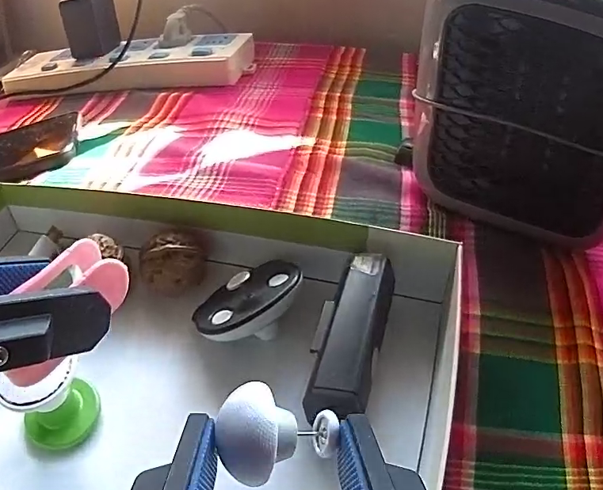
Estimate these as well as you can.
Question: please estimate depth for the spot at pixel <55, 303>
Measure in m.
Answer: 0.111 m

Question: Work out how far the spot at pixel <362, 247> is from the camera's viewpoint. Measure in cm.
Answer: 19.5 cm

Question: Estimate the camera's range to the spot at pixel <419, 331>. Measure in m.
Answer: 0.192 m

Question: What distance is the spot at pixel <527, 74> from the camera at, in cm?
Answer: 18.6 cm

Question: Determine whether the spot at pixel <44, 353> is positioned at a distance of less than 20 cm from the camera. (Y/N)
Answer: Y

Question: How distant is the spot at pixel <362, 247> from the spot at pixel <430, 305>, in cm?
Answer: 4.0 cm

